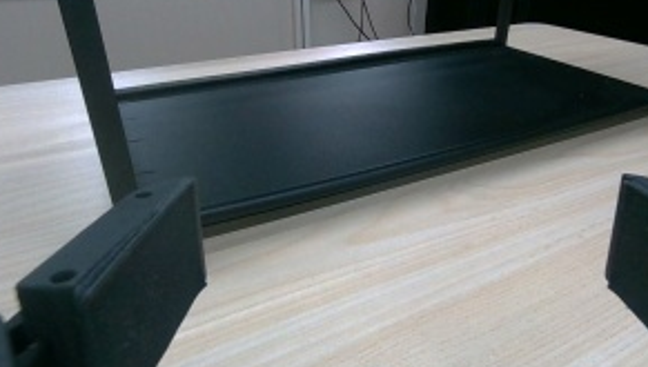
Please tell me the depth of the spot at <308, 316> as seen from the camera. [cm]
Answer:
around 22.8 cm
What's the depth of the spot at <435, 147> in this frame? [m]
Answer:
around 0.365 m
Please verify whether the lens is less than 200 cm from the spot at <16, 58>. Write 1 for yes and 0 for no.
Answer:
1
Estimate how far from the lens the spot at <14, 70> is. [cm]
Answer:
around 140.8 cm
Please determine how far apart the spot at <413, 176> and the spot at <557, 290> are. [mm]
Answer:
around 137 mm
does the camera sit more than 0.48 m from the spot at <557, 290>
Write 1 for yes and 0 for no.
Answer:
0
